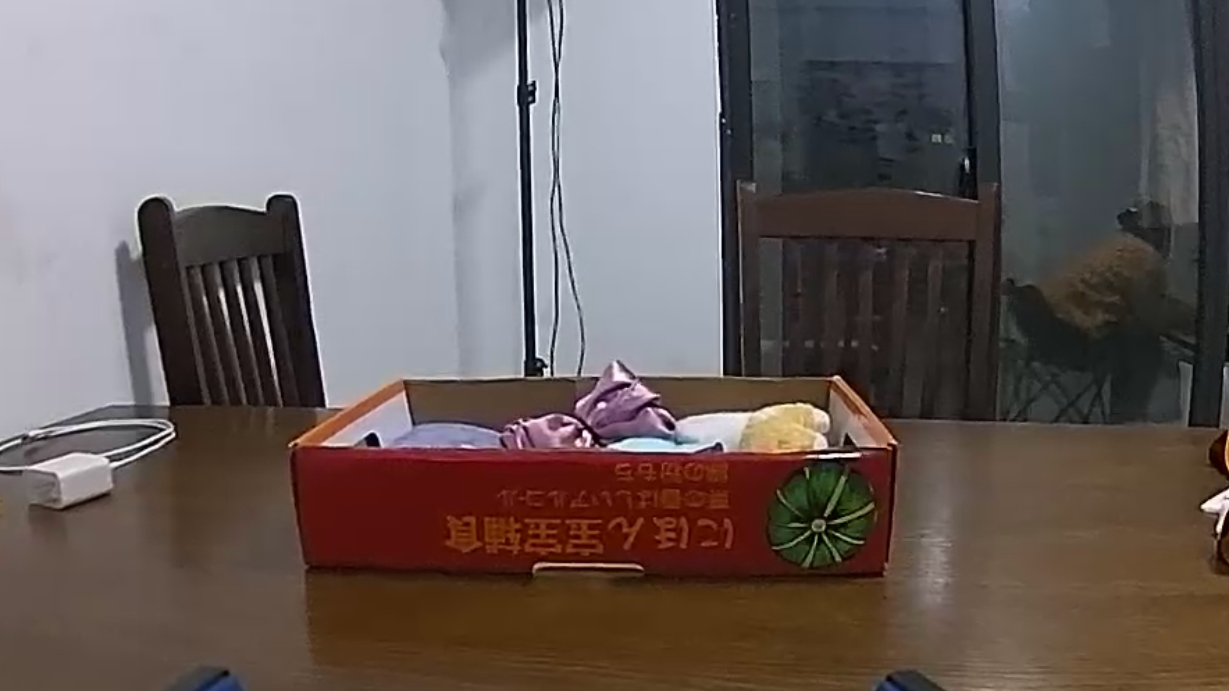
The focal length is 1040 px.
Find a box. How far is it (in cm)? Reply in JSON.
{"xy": [392, 512], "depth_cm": 56.8}
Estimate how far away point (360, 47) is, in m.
1.77
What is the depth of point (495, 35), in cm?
216.8
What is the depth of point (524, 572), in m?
0.56
